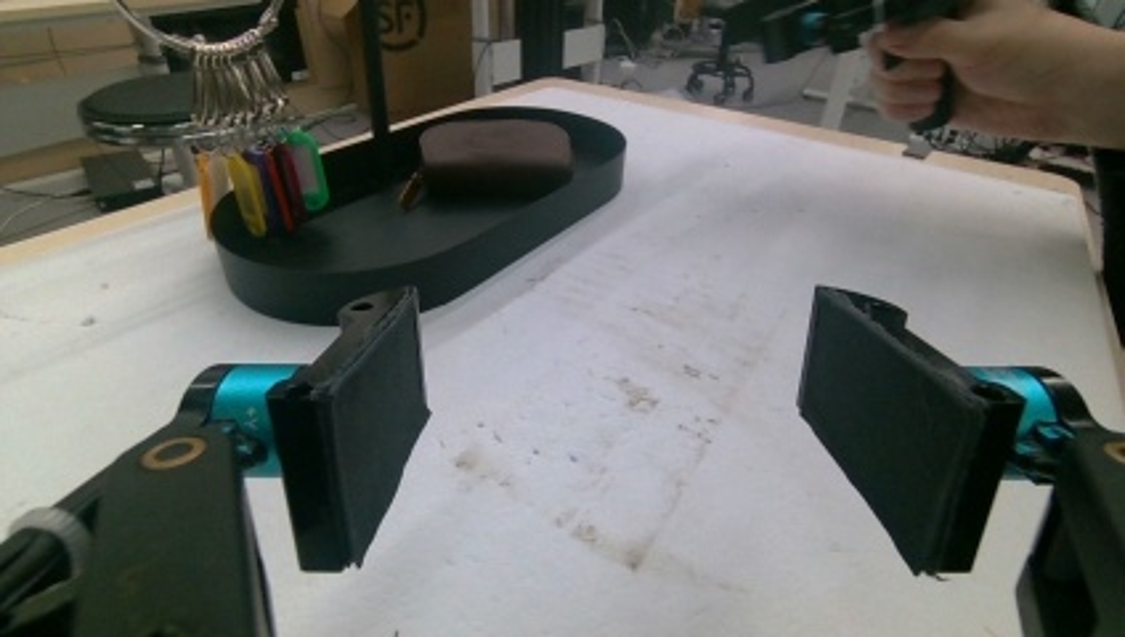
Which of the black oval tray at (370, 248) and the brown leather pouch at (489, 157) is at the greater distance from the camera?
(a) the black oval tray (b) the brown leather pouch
(b)
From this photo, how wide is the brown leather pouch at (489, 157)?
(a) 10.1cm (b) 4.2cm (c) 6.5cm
(a)
